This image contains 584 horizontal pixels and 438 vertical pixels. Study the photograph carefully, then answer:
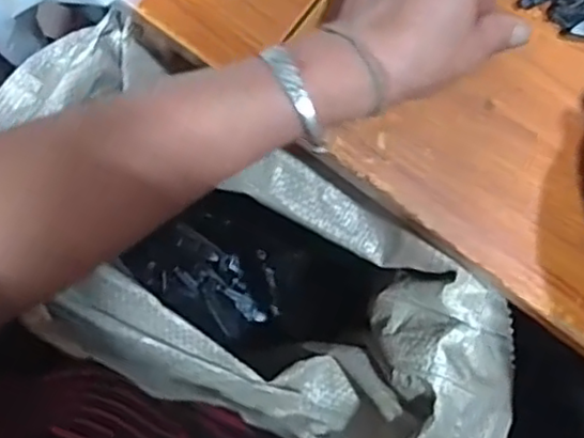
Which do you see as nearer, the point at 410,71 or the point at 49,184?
the point at 49,184

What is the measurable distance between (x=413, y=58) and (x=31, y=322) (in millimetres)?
281

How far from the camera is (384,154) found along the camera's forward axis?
0.400 meters

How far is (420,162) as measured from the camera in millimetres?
407

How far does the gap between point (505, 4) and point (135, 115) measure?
247 millimetres

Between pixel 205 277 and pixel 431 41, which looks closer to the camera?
pixel 431 41

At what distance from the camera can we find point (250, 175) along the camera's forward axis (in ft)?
1.598

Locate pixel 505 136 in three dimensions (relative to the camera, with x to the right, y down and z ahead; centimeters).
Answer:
(13.0, -5.1, 40.6)

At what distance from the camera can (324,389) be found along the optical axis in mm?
525

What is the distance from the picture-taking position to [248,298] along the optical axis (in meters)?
0.713

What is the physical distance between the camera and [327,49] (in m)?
0.320

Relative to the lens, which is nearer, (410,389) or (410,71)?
(410,71)

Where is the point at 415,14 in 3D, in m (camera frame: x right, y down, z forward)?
(0.062, -0.102, 0.325)

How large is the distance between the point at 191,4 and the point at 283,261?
355 millimetres

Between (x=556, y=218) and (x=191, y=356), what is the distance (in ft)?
0.827

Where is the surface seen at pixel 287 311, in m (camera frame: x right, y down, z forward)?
(-0.004, 0.088, 0.702)

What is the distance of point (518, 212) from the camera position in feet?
1.323

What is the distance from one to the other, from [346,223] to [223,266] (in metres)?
0.257

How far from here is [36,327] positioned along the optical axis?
0.437 meters

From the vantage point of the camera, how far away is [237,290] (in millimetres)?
714

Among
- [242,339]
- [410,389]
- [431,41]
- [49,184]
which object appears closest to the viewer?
[49,184]

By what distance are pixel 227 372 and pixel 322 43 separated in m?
0.252

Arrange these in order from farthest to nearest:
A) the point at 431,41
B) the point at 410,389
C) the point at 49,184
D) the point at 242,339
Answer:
the point at 242,339, the point at 410,389, the point at 431,41, the point at 49,184
